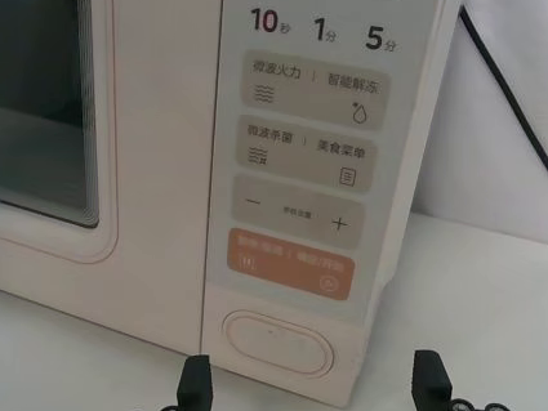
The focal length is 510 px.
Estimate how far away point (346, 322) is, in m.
0.231
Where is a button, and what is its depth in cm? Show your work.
Pixel: (277, 342)
Edge pixels: (223, 324), (332, 362)
Apparent size = sqrt((332 - 223)**2 + (362 - 324)**2) = 115 px
True size ~ 5.6 cm
Distance from the camera = focal length * true size / apparent size = 510 * 5.6 / 115 = 24.8 cm
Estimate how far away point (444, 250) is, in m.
0.444
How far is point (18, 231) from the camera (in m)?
0.281
